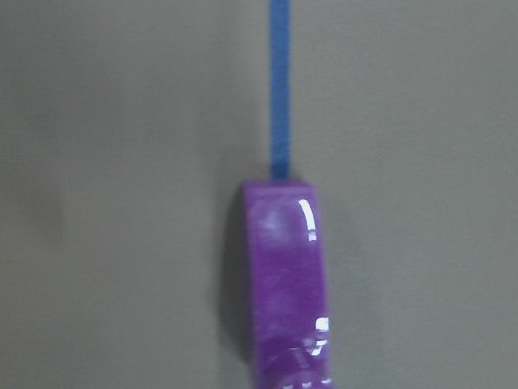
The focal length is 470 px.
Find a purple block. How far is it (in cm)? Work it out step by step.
Location: (282, 221)
Edges: (251, 287), (323, 282)
Size in the image = √((323 − 251)² + (287 − 282)²) = 72 px
Physical size ≈ 3.1 cm
Depth = focal length × physical size / size in the image = 470 × 3.1 / 72 = 20.2 cm
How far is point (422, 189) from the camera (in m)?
0.236
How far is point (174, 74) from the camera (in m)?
0.215
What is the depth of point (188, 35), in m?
0.214
